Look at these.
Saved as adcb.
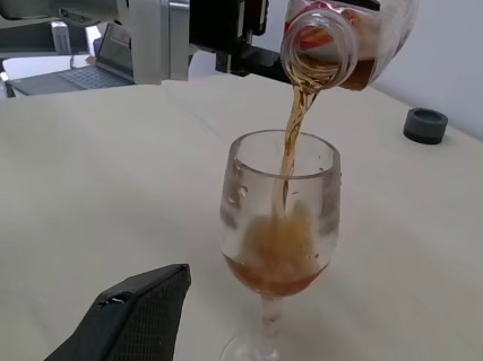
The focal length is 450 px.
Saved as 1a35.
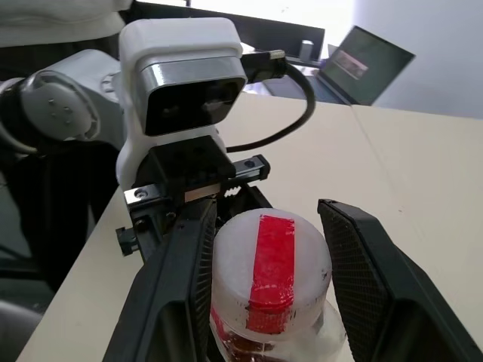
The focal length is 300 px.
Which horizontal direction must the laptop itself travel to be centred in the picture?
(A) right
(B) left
B
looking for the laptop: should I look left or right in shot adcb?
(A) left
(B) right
A
